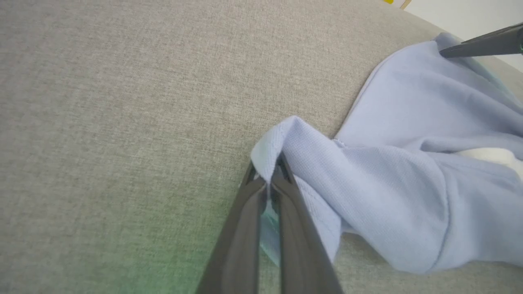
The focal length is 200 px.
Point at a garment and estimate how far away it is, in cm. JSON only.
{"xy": [429, 200], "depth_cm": 11.3}
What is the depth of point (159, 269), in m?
0.09
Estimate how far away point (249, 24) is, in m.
0.16
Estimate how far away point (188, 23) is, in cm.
14.6
